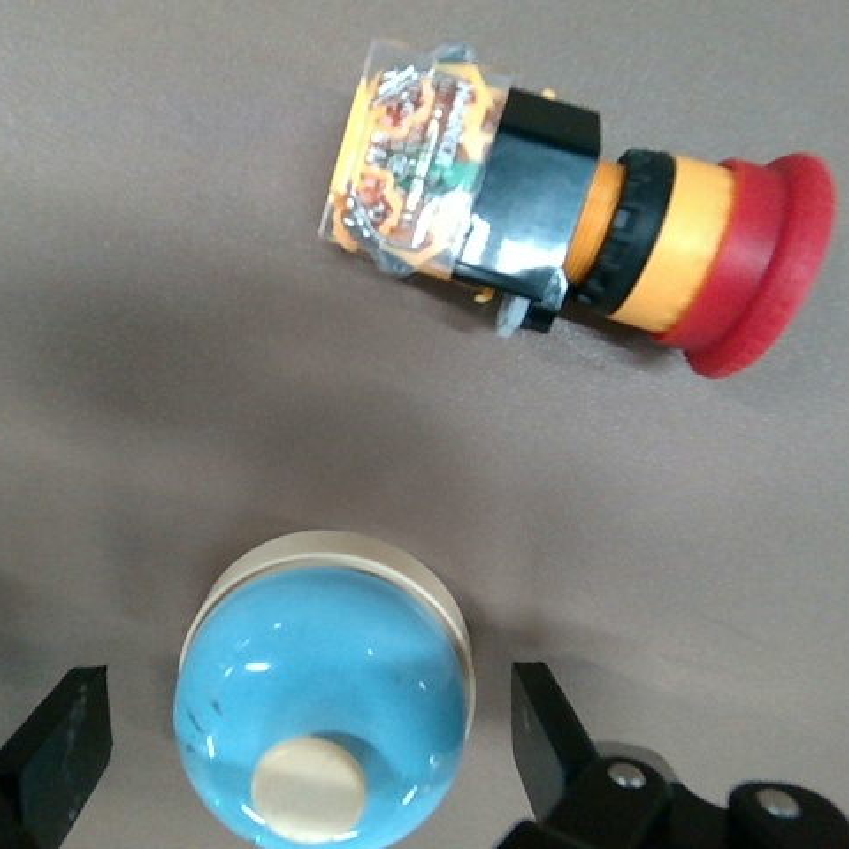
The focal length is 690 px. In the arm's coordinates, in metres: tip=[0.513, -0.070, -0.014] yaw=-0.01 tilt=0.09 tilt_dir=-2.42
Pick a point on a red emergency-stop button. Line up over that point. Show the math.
Red emergency-stop button: at (581, 232)
Going straight down, the gripper lands at: (308, 676)
Error right in the picture ~ 0.051 m
Error up in the picture ~ 0.099 m
Picture right, in the arm's axes = (cos(yaw), sin(yaw)) = (cos(-0.01), sin(-0.01)) = (1.000, -0.010)
Picture up, in the arm's axes = (-sin(yaw), cos(yaw)) = (0.010, 1.000)
Move = error right * picture right + error up * picture up = 0.051 * (1.000, -0.010) + 0.099 * (0.010, 1.000) = (0.052, 0.098) m
Goal = tip + move = (0.513, -0.070) + (0.052, 0.098) = (0.565, 0.028) m
Distance to move = sqrt(0.052**2 + 0.098**2) = 0.111 m
Lined up already (within 0.02 m)? 0.111 >= 0.02, so no
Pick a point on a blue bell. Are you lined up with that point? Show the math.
Blue bell: at (324, 710)
Going straight down, the gripper lands at: (308, 676)
Error right in the picture ~ 0.009 m
Error up in the picture ~ 0.017 m (measured parallel to the ground, though from here the point appears below the landing spot)
Picture right, in the arm's axes = (cos(yaw), sin(yaw)) = (cos(-0.01), sin(-0.01)) = (1.000, -0.010)
Picture up, in the arm's axes = (-sin(yaw), cos(yaw)) = (0.010, 1.000)
Move = error right * picture right + error up * picture up = 0.009 * (1.000, -0.010) + 0.017 * (0.010, 1.000) = (0.009, 0.017) m
Goal = tip + move = (0.513, -0.070) + (0.009, 0.017) = (0.522, -0.053) m
Distance to move = sqrt(0.009**2 + 0.017**2) = 0.019 m
Lined up (within 0.02 m)? 0.019 < 0.02, so yes
